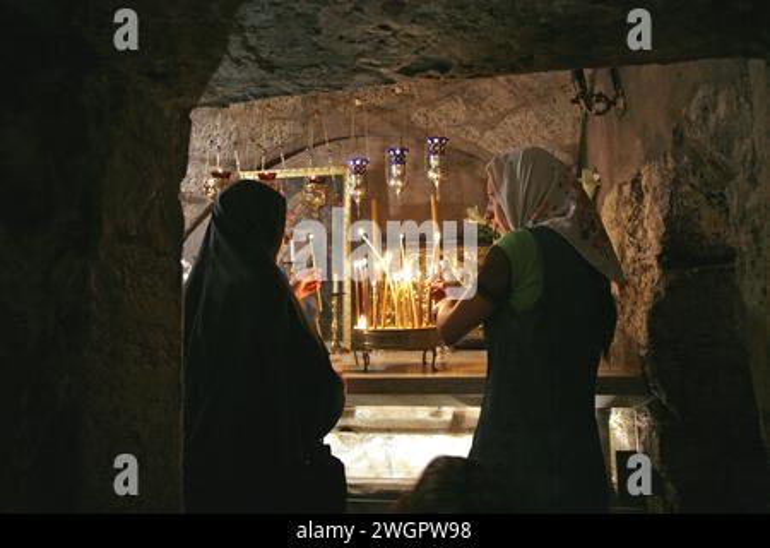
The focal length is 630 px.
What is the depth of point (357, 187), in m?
3.77
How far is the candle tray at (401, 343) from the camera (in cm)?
251.2
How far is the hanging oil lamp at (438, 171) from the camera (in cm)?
358.2
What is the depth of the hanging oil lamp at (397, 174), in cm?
361.3
